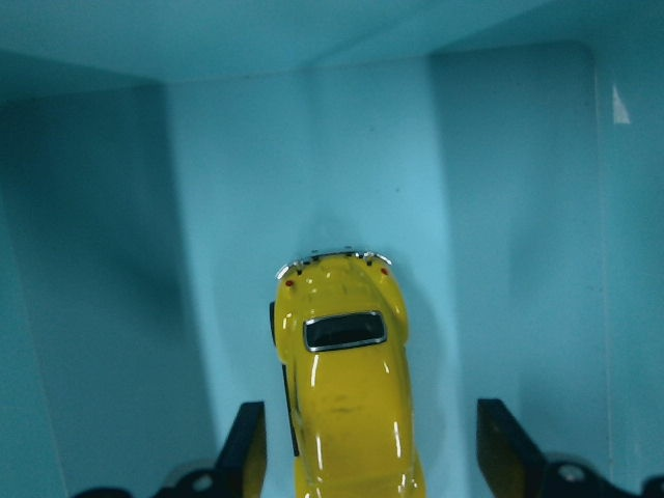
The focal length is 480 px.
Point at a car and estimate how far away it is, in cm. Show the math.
Pixel: (337, 310)
Edge pixels: (284, 384), (408, 371)
Apparent size = √((408 − 284)² + (384 − 371)²) = 125 px
Physical size ≈ 4.0 cm
Depth = focal length × physical size / apparent size = 480 × 4.0 / 125 = 15.4 cm
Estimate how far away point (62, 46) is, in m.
0.129
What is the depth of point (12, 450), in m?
0.161
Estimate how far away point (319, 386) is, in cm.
14.5
